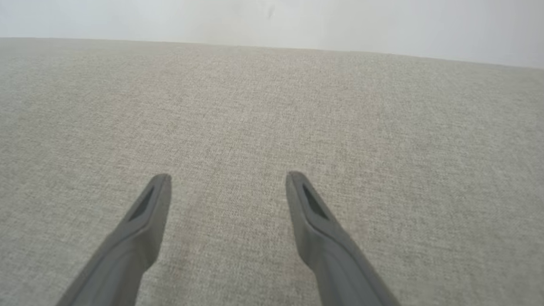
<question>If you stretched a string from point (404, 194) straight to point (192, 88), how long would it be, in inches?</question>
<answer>6.0 in</answer>
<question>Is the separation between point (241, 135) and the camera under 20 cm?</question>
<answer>Yes</answer>
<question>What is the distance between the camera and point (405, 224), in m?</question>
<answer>0.130 m</answer>
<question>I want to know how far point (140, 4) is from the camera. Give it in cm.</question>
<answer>49.9 cm</answer>
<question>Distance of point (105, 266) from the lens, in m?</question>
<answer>0.063 m</answer>
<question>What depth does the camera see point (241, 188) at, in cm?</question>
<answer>13.9 cm</answer>
